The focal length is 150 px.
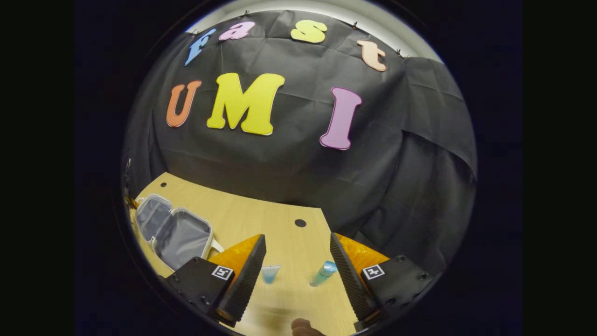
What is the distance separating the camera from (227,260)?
0.291 feet

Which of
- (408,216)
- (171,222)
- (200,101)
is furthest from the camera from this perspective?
(408,216)

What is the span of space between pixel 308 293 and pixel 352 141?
738 mm

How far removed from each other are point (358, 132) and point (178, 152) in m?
0.935

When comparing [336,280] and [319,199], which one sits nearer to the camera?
[336,280]

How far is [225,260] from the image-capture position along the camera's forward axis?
8.8 cm

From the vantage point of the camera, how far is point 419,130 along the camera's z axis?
24.28 inches

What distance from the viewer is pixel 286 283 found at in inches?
14.55

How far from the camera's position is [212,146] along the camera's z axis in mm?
614

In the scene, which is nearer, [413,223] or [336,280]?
[336,280]

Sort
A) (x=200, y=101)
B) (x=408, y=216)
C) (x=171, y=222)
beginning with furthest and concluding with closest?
1. (x=408, y=216)
2. (x=200, y=101)
3. (x=171, y=222)

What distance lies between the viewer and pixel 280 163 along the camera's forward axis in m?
0.688

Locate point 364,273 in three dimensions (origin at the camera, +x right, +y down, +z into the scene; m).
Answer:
(0.038, 0.059, 0.066)

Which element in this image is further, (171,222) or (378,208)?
(378,208)

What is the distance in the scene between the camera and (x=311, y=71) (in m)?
0.511

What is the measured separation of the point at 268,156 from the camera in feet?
2.166

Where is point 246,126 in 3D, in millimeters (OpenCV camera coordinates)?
(-220, -275, 599)

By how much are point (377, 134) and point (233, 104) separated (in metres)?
0.719

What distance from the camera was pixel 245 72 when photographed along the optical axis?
19.41 inches

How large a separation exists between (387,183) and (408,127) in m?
0.417

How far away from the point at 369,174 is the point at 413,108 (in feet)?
1.837

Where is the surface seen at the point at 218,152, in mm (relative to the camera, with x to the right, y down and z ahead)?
(-362, -153, 627)

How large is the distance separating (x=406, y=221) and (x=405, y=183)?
26.4 centimetres
